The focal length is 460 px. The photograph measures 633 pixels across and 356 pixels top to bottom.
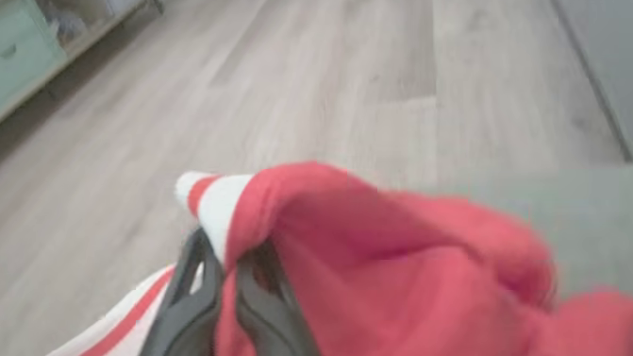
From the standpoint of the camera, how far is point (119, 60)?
7.142ft

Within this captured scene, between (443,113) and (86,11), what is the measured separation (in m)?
1.969

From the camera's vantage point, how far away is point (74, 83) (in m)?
2.083

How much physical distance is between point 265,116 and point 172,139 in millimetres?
291

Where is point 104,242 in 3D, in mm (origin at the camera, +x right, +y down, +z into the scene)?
(-493, 150, 1005)

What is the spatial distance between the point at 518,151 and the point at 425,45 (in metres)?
0.547

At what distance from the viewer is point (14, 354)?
0.788m

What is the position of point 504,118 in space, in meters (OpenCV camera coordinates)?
(0.369, -0.118, 1.010)

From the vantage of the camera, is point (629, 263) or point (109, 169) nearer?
point (629, 263)

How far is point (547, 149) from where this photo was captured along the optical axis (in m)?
0.905

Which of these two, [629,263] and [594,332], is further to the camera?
[629,263]

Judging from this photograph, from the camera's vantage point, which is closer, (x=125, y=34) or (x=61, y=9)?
(x=61, y=9)

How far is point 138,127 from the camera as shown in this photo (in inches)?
58.05

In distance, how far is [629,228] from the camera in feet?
0.864

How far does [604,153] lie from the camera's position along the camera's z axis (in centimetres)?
86.1

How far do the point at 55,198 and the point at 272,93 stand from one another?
2.345ft

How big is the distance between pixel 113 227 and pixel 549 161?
0.909m

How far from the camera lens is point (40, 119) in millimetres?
1832

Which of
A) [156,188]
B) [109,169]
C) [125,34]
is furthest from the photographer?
[125,34]

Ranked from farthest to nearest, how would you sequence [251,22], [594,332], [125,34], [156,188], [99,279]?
1. [125,34]
2. [251,22]
3. [156,188]
4. [99,279]
5. [594,332]

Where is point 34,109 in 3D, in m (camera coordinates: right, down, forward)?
(-1.309, -0.330, 1.964)

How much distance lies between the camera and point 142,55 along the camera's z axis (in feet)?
6.995

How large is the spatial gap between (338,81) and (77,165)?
2.775 feet
